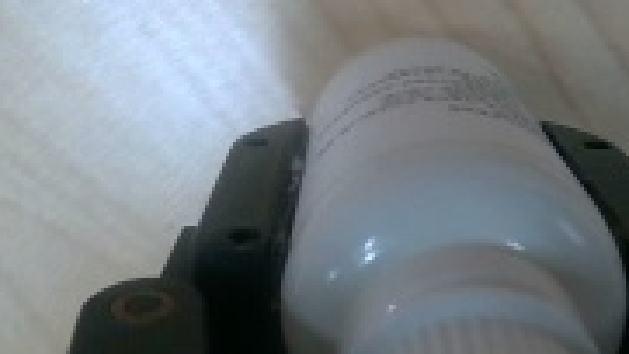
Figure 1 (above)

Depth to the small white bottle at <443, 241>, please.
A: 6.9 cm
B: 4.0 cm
A

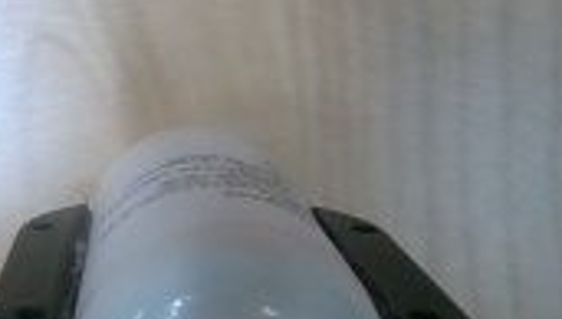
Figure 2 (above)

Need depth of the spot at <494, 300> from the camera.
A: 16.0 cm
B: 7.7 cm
A

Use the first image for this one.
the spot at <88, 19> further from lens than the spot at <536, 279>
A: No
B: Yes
B

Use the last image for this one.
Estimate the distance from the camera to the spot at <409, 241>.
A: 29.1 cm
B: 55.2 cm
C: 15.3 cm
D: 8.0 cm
C

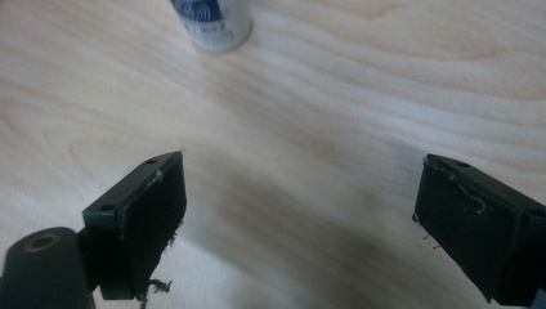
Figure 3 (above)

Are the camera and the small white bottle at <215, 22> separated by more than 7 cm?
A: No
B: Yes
B

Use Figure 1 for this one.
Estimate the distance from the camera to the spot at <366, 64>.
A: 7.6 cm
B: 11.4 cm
B

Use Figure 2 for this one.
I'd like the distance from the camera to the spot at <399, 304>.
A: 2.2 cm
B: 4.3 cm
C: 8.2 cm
C

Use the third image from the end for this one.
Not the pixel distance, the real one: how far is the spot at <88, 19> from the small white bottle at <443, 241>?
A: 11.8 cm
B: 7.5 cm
B

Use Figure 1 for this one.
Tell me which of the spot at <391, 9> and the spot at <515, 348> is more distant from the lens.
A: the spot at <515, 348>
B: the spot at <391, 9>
B

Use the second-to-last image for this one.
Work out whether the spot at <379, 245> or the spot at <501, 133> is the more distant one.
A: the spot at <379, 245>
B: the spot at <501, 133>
B

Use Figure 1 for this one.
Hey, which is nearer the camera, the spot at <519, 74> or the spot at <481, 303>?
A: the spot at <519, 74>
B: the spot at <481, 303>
B

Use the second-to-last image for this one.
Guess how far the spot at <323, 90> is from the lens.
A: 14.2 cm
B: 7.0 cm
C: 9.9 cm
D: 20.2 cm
A

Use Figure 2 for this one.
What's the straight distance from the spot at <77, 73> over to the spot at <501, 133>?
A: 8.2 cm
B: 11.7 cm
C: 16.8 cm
A

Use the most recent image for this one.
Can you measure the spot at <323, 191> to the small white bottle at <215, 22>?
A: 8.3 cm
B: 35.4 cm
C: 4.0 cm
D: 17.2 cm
A

